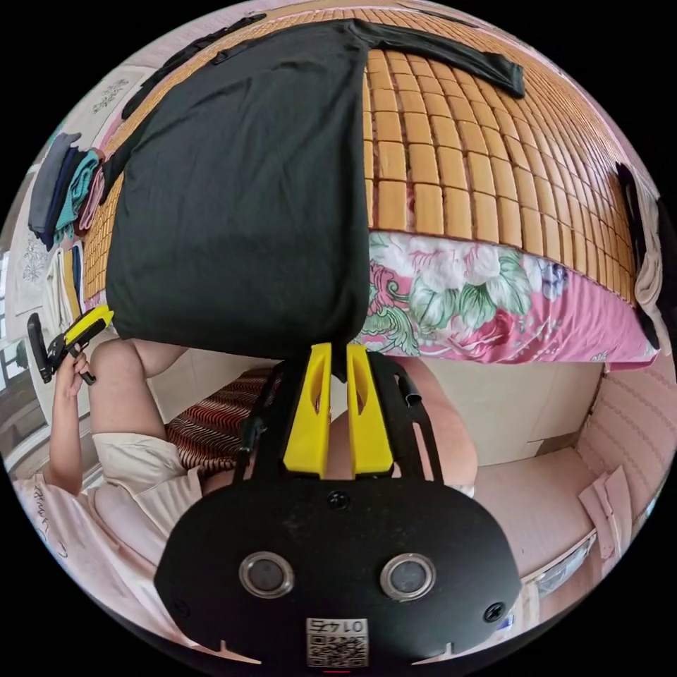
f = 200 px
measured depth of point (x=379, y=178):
12.5 centimetres
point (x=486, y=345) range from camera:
16.6 centimetres
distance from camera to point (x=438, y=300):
15.0 centimetres
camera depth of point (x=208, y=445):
32.5 centimetres
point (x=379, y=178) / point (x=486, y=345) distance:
18.1 centimetres
